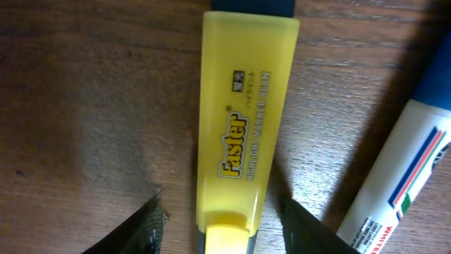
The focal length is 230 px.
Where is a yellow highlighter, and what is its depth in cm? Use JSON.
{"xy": [251, 27], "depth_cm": 6.0}
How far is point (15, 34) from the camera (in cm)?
7.4
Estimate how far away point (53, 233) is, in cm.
10.7
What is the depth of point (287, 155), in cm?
8.8
